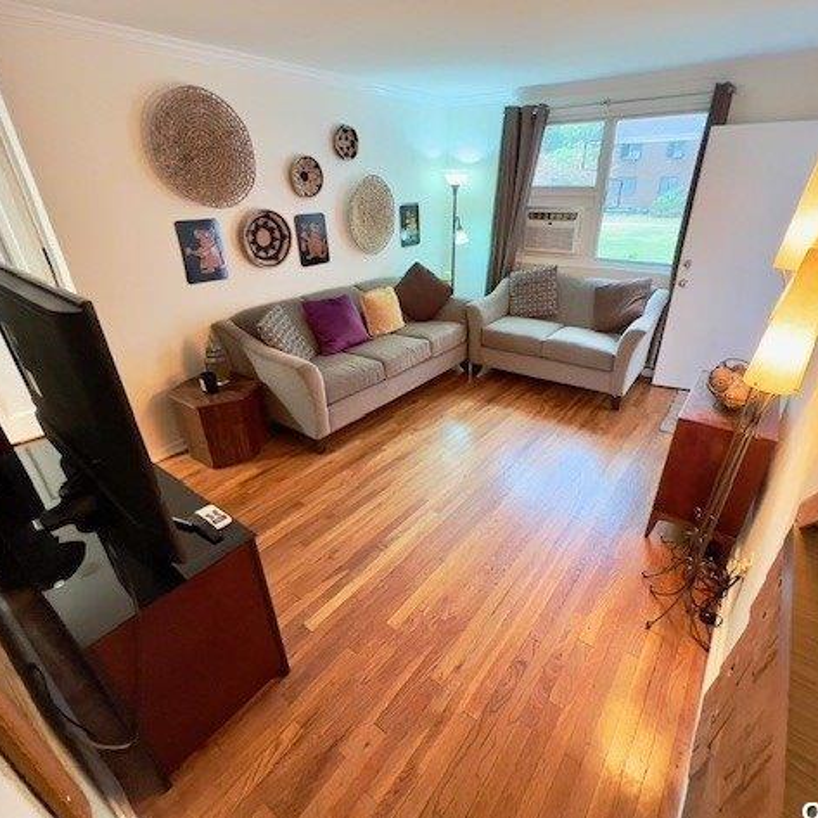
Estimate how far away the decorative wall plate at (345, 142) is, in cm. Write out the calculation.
Opposite edges: (345, 124), (345, 160)
Physical size ≈ 27.8 cm
Apparent size = 160 − 124 = 36 px
Focal length ≈ 440 px
Depth = focal length × physical size / apparent size = 440 × 27.8 / 36 = 339.8 cm
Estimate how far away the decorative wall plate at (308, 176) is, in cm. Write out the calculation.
Opposite edges: (306, 155), (306, 198)
Physical size ≈ 31.1 cm
Apparent size = 198 − 155 = 43 px
Depth = focal length × physical size / apparent size = 440 × 31.1 / 43 = 318.2 cm
